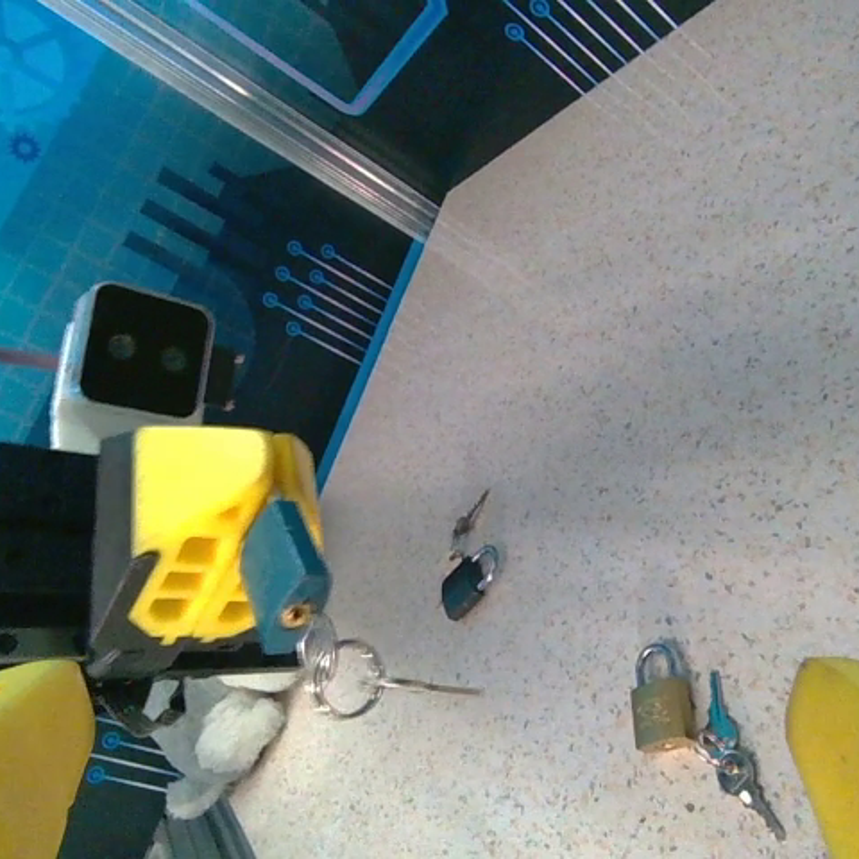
(1) If the hand sits mid-frame, which side of it, right or left, has less room to spare because of the teal-blue padlock at (x=281, y=555)?
Solution: left
(2) Is it wrong to say the small dark padlock at (x=469, y=586) isn't to the right of the teal-blue padlock at (x=281, y=555)?
Solution: yes
(3) If the image were flipped so that up becomes down, which side of the small dark padlock at (x=469, y=586) would the brass padlock at (x=661, y=698) be on, right or left?
Solution: right
